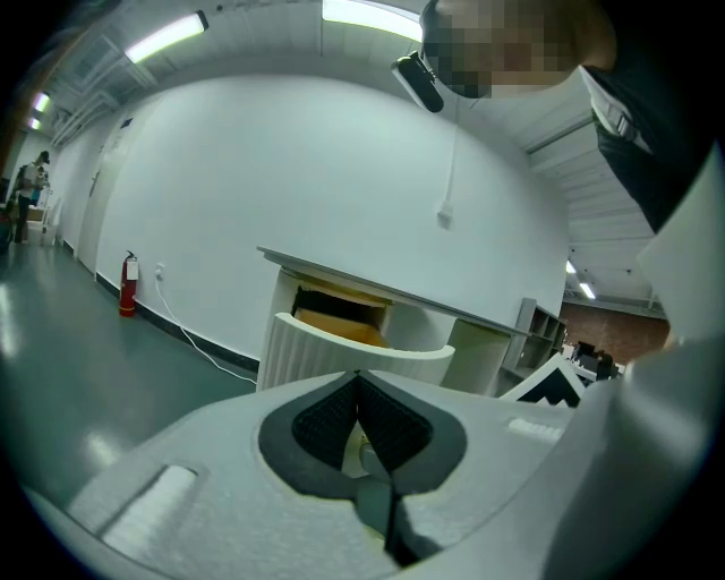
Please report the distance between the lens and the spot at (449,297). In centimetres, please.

104.3 cm.

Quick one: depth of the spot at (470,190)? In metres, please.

1.011 m.

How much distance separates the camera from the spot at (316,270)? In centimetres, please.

31.2 cm.

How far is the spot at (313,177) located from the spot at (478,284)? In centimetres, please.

128.3 cm.

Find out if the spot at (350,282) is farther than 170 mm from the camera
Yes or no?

Yes.

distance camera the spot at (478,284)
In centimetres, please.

107.2 cm.

